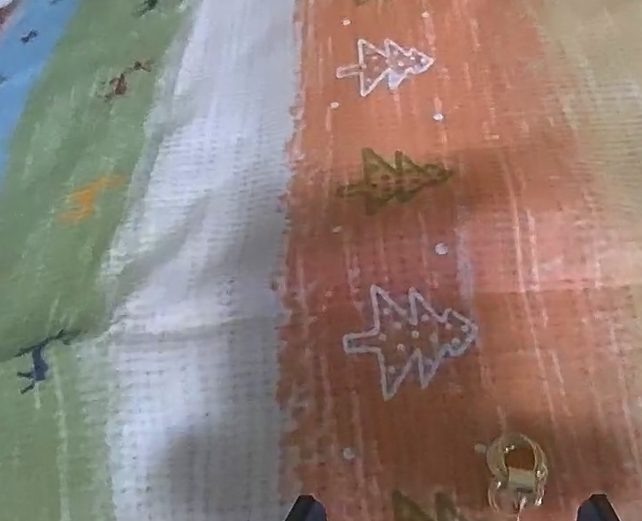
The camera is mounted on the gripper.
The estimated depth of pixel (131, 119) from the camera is 0.261 meters.
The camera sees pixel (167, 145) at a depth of 0.242 meters.
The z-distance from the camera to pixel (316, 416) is 0.161 meters.
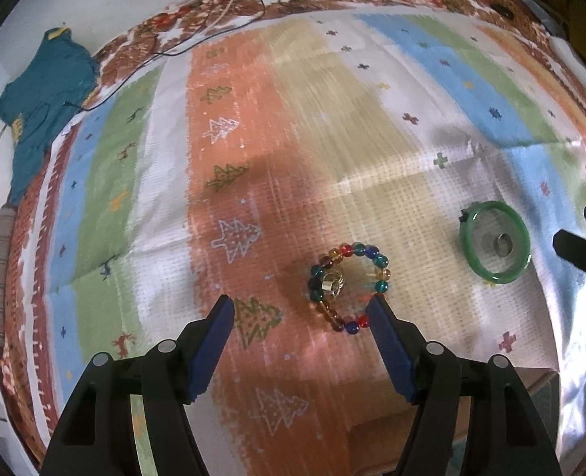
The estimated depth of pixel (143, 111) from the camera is 0.286 meters.
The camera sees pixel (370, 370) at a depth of 0.148 meters.
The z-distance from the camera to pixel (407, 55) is 0.252 meters.
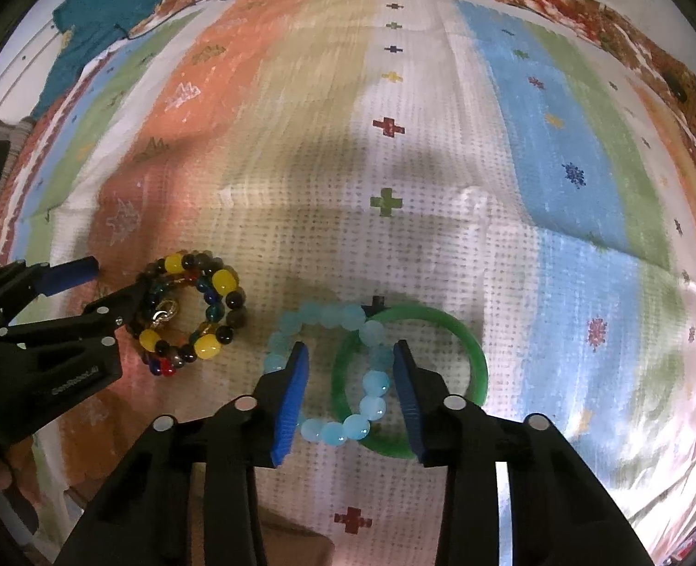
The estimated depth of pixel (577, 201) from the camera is 0.141 meters.
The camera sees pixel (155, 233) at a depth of 0.155 meters.
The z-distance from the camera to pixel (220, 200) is 0.154 meters.
